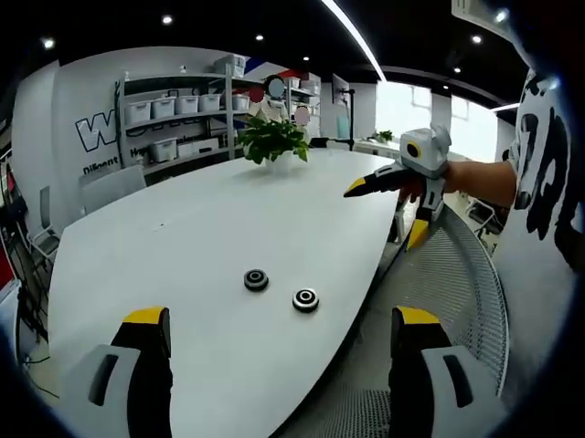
Query: Tell me the depth offset from point <257, 192> to point <360, 175>.
Result: 0.253m
Query: Tell me the depth offset from point <304, 285> to point <170, 126>.
Result: 1.824m
Query: Tell me the depth offset from point <232, 383> to point <324, 327>.
Result: 0.085m
Query: What's the distance from my viewpoint to point <173, 368>?
Result: 0.178m
Query: Checking: how far is point <173, 368> from point <170, 126>?
Result: 2.974m
